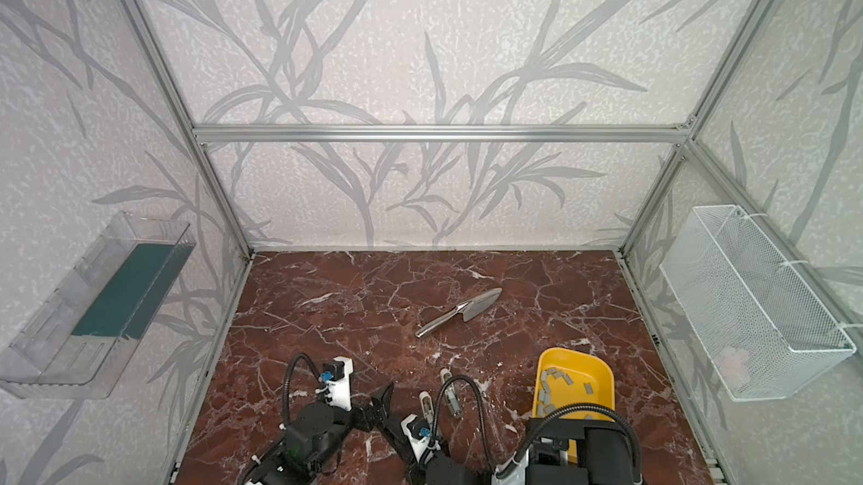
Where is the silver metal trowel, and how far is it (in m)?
(470, 308), 1.081 m
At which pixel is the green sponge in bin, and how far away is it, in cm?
(126, 308), 62.6 cm
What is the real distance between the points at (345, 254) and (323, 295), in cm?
16.4
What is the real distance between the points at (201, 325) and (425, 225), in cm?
67.8
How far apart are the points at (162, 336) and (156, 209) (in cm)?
28.0
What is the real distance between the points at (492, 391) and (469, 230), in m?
0.510
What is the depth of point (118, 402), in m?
0.759
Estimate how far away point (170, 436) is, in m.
0.913
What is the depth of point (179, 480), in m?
0.824
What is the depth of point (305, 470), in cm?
63.3
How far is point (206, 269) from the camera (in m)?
1.072
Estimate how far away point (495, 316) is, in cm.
108.5
